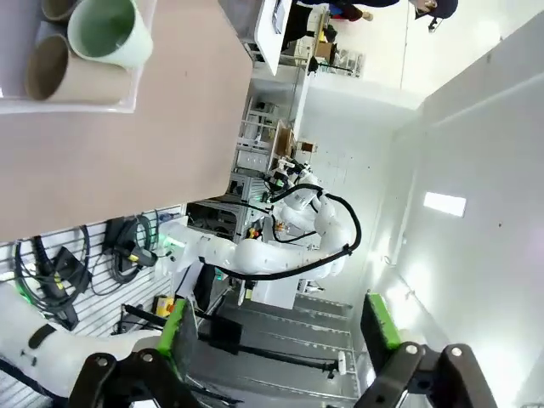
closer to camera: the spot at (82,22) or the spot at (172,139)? spot at (82,22)
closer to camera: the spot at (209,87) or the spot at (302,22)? spot at (209,87)
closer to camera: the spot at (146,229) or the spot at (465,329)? spot at (146,229)
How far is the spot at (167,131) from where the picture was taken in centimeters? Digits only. 69.7
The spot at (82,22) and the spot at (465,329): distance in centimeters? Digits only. 268.3
